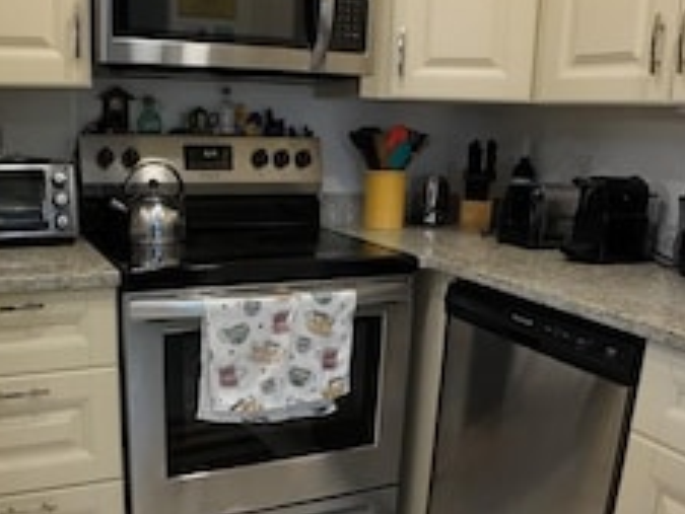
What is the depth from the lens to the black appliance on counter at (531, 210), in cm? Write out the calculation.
Opposite edges: (494, 215), (575, 215)
Real size across the view ≈ 23.3 cm
Size in the image = 575 − 494 = 81 px
Focal length ≈ 800 px
Depth = focal length × real size ÷ size in the image = 800 × 23.3 ÷ 81 = 230.1 cm
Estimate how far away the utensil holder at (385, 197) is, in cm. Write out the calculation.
Opposite edges: (385, 168), (385, 233)
Real size across the view ≈ 21.0 cm
Size in the image = 233 − 168 = 65 px
Depth = focal length × real size ÷ size in the image = 800 × 21.0 ÷ 65 = 258.5 cm
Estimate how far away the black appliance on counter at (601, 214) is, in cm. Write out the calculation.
Opposite edges: (563, 244), (651, 243)
Real size across the view ≈ 23.1 cm
Size in the image = √((651 − 563)² + (244 − 243)²) = 88 px
Depth = focal length × real size ÷ size in the image = 800 × 23.1 ÷ 88 = 210.0 cm
